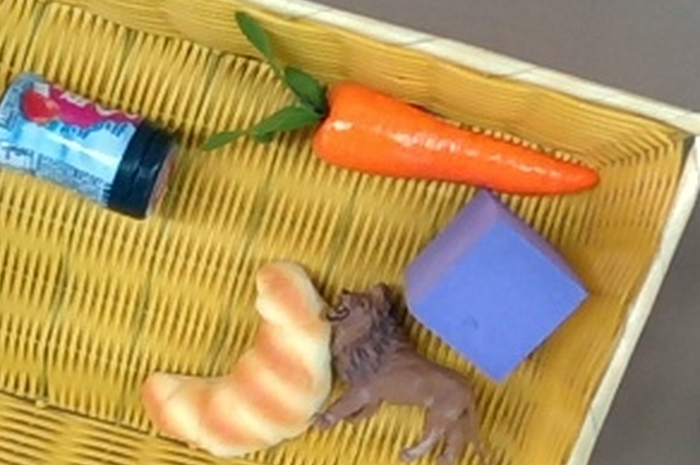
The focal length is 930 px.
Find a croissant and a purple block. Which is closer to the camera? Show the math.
Croissant: at (264, 401), depth ≈ 47.8 cm
Purple block: at (490, 284), depth ≈ 43.5 cm
Comparison: 43.5 < 47.8
Closer: purple block
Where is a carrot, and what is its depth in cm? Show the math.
Location: (372, 133)
Edge pixels: (296, 98), (595, 174)
Apparent size = √((595 − 296)² + (174 − 98)²) = 309 px
True size ≈ 15.3 cm
Depth = focal length × true size ÷ apparent size = 930 × 15.3 ÷ 309 = 46.0 cm
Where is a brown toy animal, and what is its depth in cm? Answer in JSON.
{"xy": [377, 365], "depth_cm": 48.0}
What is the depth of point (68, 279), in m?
0.497
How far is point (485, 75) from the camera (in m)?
0.410
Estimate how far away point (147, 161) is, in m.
0.438
